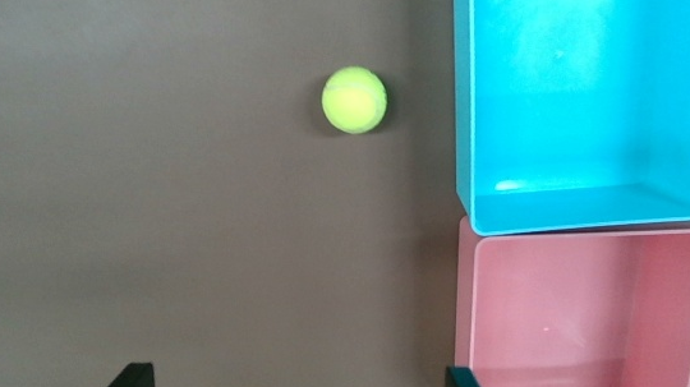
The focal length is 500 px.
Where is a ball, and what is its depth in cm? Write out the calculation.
Position in the image: (354, 96)
Edge pixels: (354, 67), (354, 133)
Size in pixels = 133 - 67 = 66 px
Physical size: about 6.6 cm
Distance = focal length * physical size / size in pixels = 500 * 6.6 / 66 = 50.0 cm
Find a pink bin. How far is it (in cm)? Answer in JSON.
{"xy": [579, 326], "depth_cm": 61.6}
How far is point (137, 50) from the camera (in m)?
0.525
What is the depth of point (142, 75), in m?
0.532
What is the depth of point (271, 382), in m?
0.638
